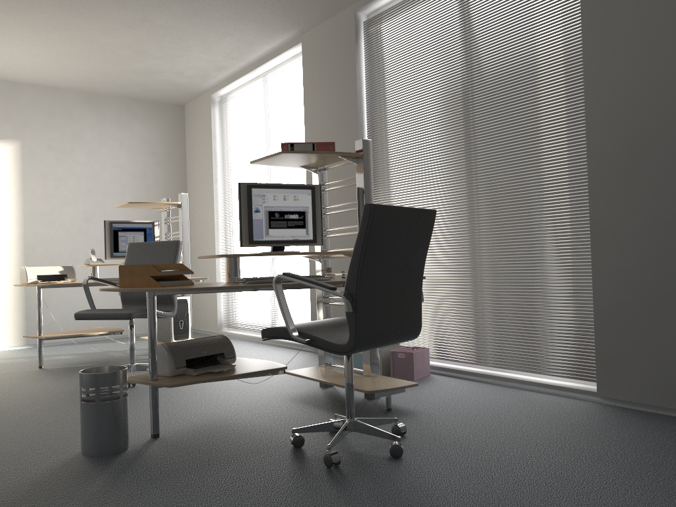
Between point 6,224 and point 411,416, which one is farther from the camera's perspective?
point 6,224

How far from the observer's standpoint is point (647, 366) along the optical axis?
9.97 feet

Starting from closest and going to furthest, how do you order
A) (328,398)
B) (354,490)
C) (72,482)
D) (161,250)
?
1. (354,490)
2. (72,482)
3. (328,398)
4. (161,250)

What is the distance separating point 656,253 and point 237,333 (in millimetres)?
4767

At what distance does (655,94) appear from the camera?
299 centimetres

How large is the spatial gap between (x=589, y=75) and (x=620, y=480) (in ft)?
7.17

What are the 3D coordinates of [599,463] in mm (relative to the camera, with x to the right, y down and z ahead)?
(1024, 822, 2296)

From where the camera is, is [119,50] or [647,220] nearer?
[647,220]

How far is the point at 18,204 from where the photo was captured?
6550 mm

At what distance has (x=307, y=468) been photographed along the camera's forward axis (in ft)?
7.71

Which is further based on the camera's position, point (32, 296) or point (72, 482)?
point (32, 296)

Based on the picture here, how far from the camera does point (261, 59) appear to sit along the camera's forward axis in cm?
616

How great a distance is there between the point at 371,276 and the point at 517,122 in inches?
77.0

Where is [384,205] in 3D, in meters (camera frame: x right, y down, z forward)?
(0.18, -0.19, 2.29)

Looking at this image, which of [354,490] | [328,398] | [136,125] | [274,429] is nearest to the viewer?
[354,490]

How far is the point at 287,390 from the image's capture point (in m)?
3.83

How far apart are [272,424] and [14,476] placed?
1.17 metres

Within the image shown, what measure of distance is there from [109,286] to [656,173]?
6089mm

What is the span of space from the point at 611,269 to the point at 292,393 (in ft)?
6.68

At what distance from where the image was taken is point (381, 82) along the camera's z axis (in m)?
4.76

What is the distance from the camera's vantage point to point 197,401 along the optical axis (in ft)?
11.8

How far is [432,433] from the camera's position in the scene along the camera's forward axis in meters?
2.77

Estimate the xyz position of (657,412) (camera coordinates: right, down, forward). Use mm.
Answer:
(1626, 807, 2976)
